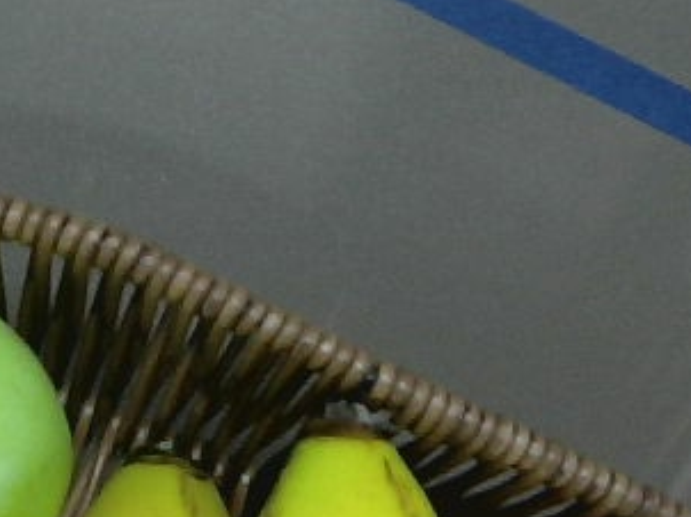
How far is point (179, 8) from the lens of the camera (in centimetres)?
21.0

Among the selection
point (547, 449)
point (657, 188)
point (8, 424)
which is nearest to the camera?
point (8, 424)

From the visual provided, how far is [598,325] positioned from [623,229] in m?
0.021

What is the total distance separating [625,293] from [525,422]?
0.034m

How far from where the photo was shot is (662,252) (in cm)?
23.0

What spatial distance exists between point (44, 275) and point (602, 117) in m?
0.119

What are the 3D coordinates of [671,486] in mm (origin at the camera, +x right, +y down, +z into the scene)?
(68, 48, 235)

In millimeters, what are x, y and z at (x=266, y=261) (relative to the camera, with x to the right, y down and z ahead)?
(-16, 1, 217)

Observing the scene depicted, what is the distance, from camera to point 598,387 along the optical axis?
0.230 m

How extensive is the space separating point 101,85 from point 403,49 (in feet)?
0.204

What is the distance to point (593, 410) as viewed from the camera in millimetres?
231

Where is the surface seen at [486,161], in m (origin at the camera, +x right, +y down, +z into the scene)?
(0.029, -0.020, 0.223)

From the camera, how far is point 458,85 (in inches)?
8.68

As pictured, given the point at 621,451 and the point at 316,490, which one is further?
the point at 621,451

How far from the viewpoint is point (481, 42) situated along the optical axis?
8.69 inches

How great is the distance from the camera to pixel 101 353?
0.642ft

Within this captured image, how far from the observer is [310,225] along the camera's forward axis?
8.59 inches

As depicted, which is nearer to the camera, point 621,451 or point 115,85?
point 115,85

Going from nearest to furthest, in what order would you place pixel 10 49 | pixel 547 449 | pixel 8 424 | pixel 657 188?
1. pixel 8 424
2. pixel 547 449
3. pixel 10 49
4. pixel 657 188

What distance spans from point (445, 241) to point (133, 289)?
0.227 feet

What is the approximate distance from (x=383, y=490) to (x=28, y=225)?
0.238 ft

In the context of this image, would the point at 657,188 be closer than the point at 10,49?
No

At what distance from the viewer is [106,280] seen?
179 millimetres
